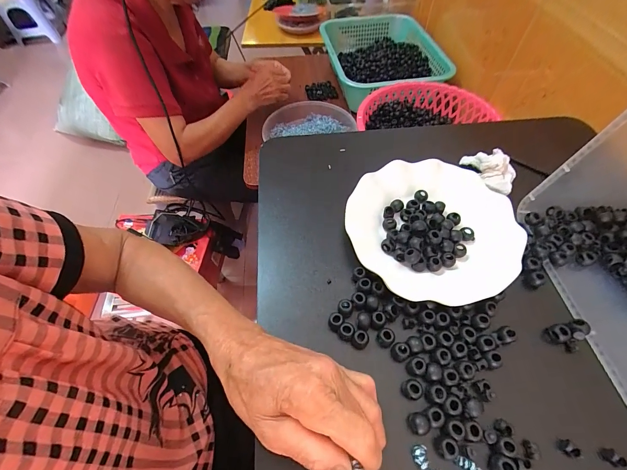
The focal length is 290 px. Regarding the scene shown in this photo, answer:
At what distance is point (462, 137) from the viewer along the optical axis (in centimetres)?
44.5

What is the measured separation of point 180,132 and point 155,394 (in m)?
0.542

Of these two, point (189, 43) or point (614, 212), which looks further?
point (189, 43)

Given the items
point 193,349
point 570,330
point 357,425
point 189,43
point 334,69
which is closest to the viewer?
point 357,425

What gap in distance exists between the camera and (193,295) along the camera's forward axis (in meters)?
0.281

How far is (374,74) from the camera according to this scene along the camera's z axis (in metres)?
0.809

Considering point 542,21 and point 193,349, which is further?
point 542,21

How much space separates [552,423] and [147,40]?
87.7 centimetres

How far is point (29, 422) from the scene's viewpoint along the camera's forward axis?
0.180 m

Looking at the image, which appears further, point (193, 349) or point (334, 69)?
point (334, 69)

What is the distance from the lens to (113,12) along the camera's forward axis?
1.856ft

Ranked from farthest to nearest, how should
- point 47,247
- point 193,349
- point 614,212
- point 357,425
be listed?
point 193,349, point 614,212, point 47,247, point 357,425

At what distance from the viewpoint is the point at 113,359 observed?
0.267m

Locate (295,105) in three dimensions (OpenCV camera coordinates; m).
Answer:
(-0.046, -0.333, 0.755)

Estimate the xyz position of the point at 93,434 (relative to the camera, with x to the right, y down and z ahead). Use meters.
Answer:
(-0.162, 0.147, 0.216)

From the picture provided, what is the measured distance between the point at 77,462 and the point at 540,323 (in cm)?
39.5

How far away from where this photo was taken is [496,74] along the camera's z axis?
59.2 centimetres

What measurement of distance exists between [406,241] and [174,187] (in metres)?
0.796

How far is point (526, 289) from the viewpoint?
0.302m

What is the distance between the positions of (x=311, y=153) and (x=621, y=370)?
0.391m

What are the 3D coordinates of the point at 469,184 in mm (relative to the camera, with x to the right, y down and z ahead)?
(186, -61, 350)

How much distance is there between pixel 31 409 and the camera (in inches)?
7.18

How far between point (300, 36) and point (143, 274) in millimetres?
1152
